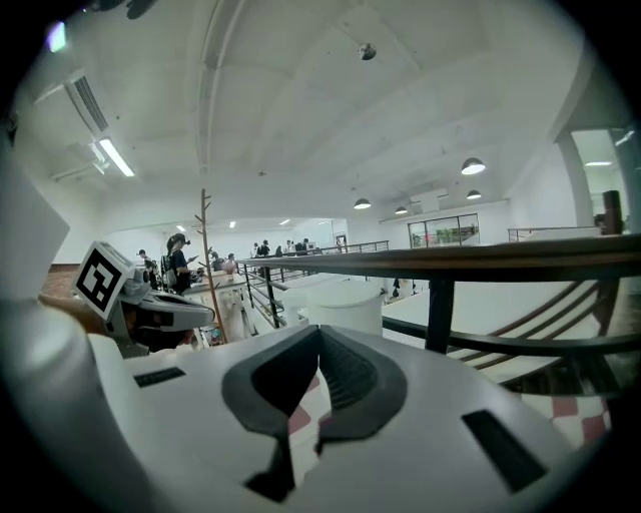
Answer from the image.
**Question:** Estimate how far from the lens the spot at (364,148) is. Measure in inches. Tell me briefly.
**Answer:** The range from the camera to the spot at (364,148) is 132.3 in.

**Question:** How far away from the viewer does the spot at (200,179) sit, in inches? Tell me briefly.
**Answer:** The spot at (200,179) sits 126.2 in from the camera.

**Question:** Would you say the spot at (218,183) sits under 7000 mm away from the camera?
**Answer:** Yes.

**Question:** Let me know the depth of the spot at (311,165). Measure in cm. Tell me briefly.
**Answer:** Looking through the camera, the spot at (311,165) is about 398.4 cm away.

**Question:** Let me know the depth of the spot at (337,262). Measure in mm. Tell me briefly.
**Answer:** In camera coordinates, the spot at (337,262) has a depth of 576 mm.

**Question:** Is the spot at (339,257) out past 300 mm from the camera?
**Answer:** Yes.

